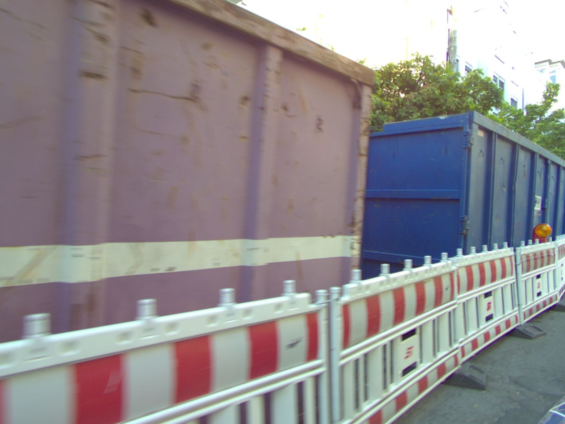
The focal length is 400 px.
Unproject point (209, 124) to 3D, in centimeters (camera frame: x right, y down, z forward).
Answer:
(-37, -43, 201)

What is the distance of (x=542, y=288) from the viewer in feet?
20.9

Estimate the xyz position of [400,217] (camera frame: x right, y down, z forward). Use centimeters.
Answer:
(141, 7, 507)

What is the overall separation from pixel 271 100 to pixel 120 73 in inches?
38.8

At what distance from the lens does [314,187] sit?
2.78 meters

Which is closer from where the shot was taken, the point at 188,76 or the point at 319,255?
the point at 188,76

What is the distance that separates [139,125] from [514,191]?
555 cm

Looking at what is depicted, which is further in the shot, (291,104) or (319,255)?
(319,255)

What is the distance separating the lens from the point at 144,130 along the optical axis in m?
1.77

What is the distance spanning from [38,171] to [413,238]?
14.0ft

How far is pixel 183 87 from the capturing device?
72.6 inches

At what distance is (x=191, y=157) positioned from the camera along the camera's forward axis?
6.47ft

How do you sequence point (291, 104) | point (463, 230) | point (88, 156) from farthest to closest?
point (463, 230), point (291, 104), point (88, 156)

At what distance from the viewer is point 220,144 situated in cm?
212

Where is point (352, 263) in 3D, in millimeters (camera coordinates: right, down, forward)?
(926, 663, 5521)

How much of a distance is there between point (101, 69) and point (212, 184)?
783 mm

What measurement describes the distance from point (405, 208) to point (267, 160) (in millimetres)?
3108

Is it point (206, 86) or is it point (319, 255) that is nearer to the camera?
point (206, 86)

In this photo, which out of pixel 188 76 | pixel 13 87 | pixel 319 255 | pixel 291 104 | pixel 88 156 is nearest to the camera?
pixel 13 87

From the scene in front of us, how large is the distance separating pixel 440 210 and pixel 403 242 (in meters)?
0.57

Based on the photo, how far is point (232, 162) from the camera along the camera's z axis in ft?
7.36

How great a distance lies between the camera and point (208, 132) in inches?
79.3

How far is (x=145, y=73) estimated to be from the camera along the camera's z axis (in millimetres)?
1699
